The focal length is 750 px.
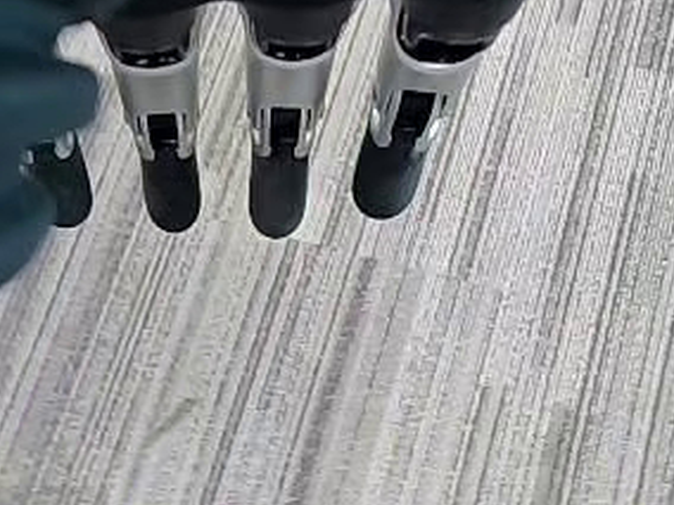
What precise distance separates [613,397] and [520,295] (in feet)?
0.362

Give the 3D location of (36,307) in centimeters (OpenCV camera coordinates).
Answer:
(-25.8, 4.3, 62.2)

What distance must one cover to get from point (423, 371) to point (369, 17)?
1.134 ft

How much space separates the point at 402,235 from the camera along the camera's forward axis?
0.682m

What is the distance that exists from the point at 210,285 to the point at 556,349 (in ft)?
0.959

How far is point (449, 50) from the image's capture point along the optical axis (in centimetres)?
14.3

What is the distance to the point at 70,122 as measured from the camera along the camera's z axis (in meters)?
0.073

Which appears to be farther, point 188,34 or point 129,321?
point 129,321

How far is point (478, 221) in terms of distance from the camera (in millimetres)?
696

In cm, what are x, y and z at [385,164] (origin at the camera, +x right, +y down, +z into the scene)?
(1.0, -1.9, 17.8)

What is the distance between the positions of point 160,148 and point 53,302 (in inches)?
19.74

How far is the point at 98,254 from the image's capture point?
648mm

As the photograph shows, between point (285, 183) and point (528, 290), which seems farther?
point (528, 290)

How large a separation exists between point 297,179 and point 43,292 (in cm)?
49.9

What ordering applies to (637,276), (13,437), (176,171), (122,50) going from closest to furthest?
1. (122,50)
2. (176,171)
3. (13,437)
4. (637,276)

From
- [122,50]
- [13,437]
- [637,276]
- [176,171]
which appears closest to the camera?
[122,50]

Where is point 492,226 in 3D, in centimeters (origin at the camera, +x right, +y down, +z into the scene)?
(13.0, -1.8, 69.5)

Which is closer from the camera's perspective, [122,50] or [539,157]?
[122,50]

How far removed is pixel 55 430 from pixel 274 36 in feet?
1.694

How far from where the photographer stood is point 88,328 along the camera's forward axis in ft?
2.026

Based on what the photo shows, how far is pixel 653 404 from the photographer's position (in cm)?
64.3

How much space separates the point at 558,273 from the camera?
0.683 metres

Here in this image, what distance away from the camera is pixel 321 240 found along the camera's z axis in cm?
67.0
